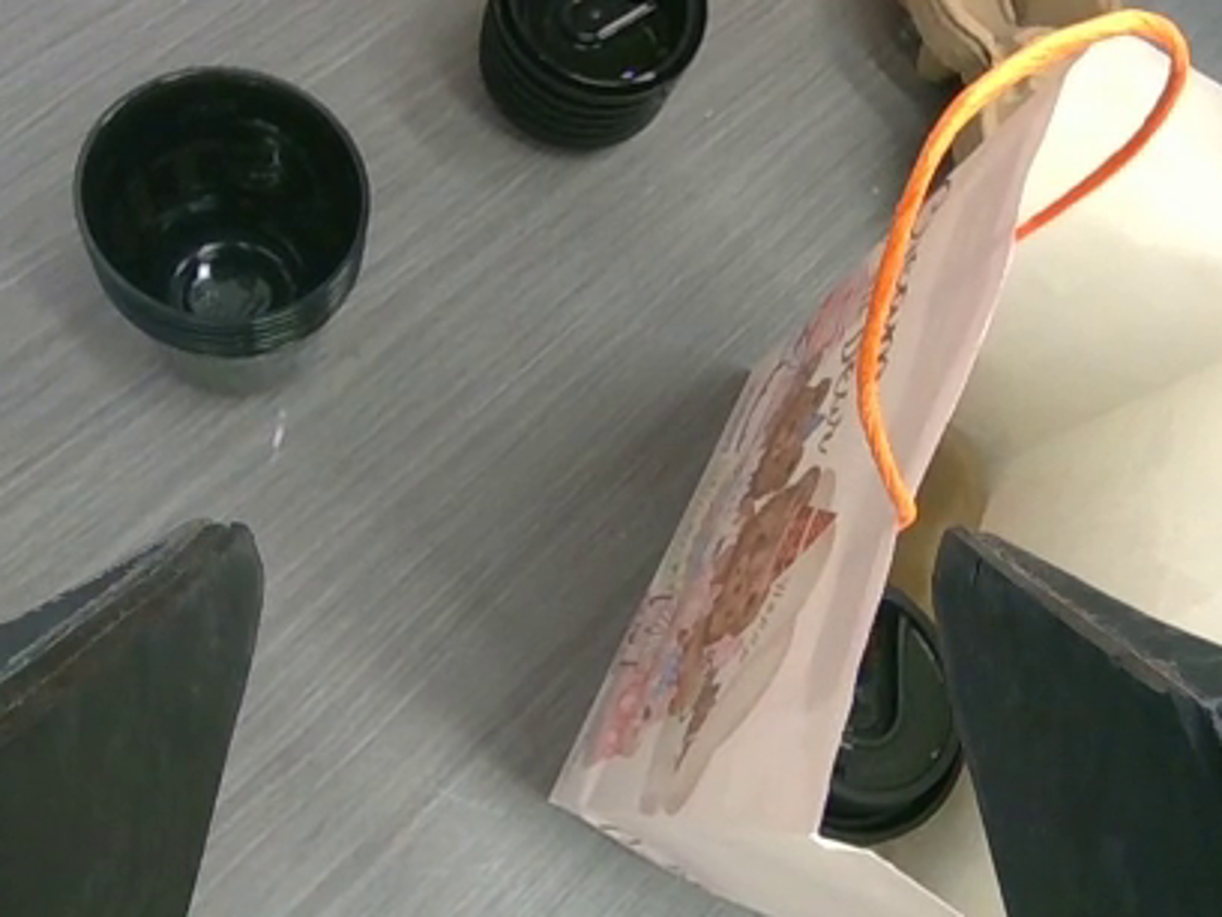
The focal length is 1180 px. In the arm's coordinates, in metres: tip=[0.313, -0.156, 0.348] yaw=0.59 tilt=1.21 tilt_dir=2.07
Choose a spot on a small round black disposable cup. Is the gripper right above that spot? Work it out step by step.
Small round black disposable cup: at (220, 193)
Spot straight below the gripper: (398, 716)
Gap right in the image: about -0.079 m
Gap up in the image: about 0.177 m
Image right, in the arm's axes = (cos(yaw), sin(yaw)) = (cos(0.59), sin(0.59)) = (0.831, 0.556)
Image up, in the arm's axes = (-sin(yaw), cos(yaw)) = (-0.556, 0.831)
Move = gap right * image right + gap up * image up = -0.079 * (0.831, 0.556) + 0.177 * (-0.556, 0.831) = (-0.164, 0.103) m
New position = tip + move = (0.313, -0.156) + (-0.164, 0.103) = (0.149, -0.053) m
Distance to move = sqrt((-0.164)^2 + 0.103^2) = 0.194 m
Lined up (within 0.02 m)? 0.194 >= 0.02, so no
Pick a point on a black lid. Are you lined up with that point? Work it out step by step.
Black lid: at (900, 756)
Spot straight below the gripper: (398, 716)
Gap right in the image: about 0.147 m
Gap up in the image: about -0.019 m
Image right, in the arm's axes = (cos(yaw), sin(yaw)) = (cos(0.59), sin(0.59)) = (0.831, 0.556)
Image up, in the arm's axes = (-sin(yaw), cos(yaw)) = (-0.556, 0.831)
Move = gap right * image right + gap up * image up = 0.147 * (0.831, 0.556) + (-0.019) * (-0.556, 0.831) = (0.133, 0.066) m
New position = tip + move = (0.313, -0.156) + (0.133, 0.066) = (0.446, -0.090) m
Distance to move = sqrt(0.133^2 + 0.066^2) = 0.148 m
Lined up (within 0.02 m)? 0.148 >= 0.02, so no
